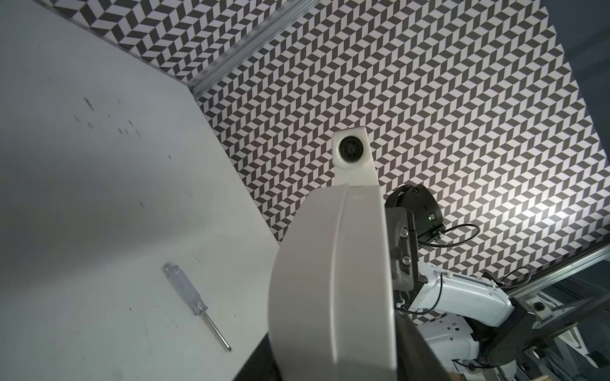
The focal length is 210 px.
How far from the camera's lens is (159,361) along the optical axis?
24.3cm

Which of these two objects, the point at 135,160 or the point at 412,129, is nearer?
the point at 135,160

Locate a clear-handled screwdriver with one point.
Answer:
[194, 297]

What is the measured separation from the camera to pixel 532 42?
0.570m

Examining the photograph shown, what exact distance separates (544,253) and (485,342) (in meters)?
0.521

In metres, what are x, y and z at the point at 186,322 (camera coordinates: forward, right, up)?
(0.291, -0.181, -0.157)

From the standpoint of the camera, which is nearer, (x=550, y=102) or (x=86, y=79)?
(x=86, y=79)

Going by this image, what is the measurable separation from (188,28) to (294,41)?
0.279m

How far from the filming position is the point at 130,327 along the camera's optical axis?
0.233 metres

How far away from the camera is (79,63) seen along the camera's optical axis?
1.128 feet

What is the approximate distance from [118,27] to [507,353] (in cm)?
90.6

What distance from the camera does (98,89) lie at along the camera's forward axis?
351 millimetres

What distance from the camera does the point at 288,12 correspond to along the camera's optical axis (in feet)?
2.047

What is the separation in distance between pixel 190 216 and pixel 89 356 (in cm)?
22.6

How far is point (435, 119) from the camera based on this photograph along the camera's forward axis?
628mm

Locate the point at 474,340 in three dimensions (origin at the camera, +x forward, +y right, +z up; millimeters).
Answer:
(362, 266, -222)

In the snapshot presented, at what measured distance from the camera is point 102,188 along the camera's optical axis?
276 millimetres
